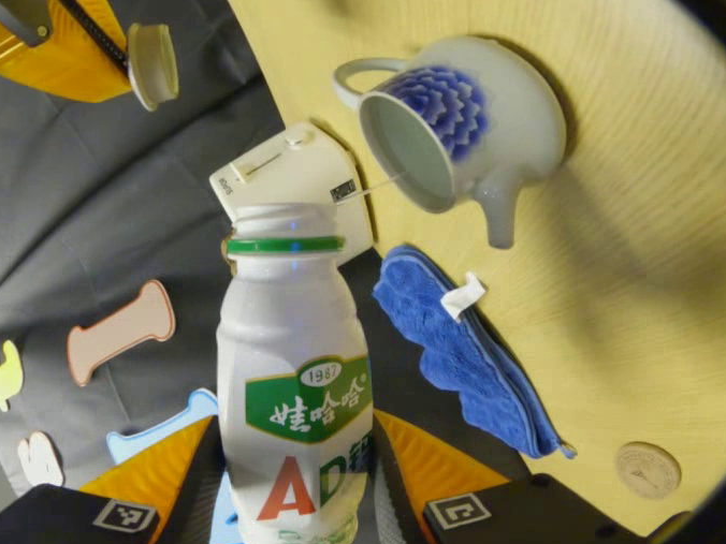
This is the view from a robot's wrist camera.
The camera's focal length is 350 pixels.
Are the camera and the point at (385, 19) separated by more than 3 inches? Yes
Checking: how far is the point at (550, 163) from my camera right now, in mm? 120 millimetres
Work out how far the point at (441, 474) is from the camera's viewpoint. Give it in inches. 3.6 inches
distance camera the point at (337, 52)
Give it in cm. 23.6 centimetres
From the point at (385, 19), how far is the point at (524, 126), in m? 0.141 metres
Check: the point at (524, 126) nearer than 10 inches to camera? Yes
